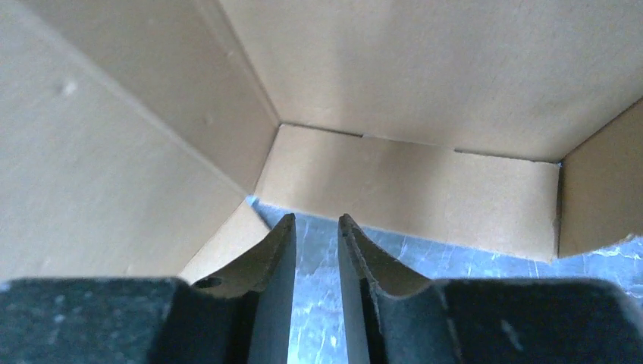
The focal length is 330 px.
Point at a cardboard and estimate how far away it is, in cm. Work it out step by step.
Pixel: (436, 193)
Endpoints: (266, 165), (555, 213)
Span in the image = sqrt((555 - 266)^2 + (213 - 165)^2) = 293 px
True span: about 18.5 cm
Distance = focal length * true span / span in the image = 330 * 18.5 / 293 = 20.8 cm
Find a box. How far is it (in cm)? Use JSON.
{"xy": [213, 81], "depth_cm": 15.6}
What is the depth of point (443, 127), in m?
0.194
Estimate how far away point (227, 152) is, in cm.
18.9
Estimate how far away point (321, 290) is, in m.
0.204
